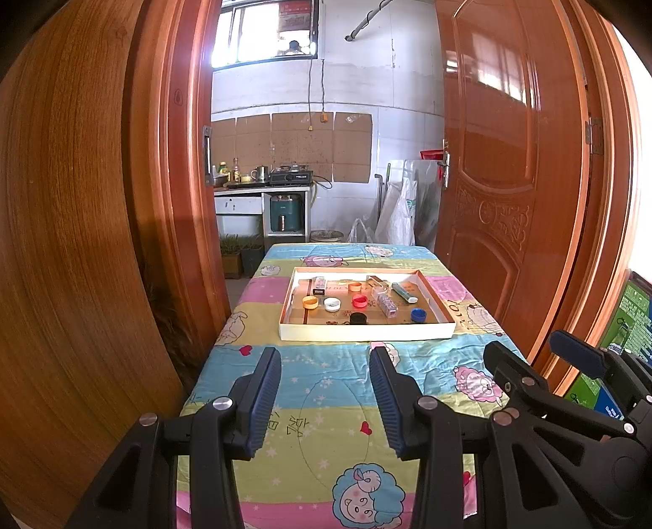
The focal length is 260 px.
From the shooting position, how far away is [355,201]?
2310 mm

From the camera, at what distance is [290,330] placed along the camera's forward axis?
39.8 centimetres

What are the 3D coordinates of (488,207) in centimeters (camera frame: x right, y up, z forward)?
(60.3, 22.6, 81.2)

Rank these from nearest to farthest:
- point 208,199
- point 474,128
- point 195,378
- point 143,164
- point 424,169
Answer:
point 143,164 → point 195,378 → point 208,199 → point 474,128 → point 424,169

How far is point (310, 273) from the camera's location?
60.6cm

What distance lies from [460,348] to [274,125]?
90.77 inches

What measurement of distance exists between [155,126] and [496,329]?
0.657 meters

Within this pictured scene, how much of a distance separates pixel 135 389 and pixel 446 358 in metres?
0.432

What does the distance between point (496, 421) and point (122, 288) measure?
0.977 ft

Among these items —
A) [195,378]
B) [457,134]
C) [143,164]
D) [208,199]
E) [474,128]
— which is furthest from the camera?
[457,134]

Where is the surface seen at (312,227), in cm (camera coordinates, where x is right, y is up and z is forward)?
(-12.7, 33.8, 235.5)

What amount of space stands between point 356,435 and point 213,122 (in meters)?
2.621

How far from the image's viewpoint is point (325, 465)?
209 millimetres

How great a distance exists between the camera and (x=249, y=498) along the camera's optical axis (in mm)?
165

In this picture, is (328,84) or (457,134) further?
(328,84)

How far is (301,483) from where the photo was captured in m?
0.188

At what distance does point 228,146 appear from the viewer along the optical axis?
6.962ft

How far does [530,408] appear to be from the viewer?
0.223 ft

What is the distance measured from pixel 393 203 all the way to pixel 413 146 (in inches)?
34.92

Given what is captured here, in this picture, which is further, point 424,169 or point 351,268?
point 424,169

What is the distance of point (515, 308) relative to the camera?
661 millimetres

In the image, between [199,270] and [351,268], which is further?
[351,268]

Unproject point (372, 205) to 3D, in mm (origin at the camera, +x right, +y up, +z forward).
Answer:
(429, 546, 2326)
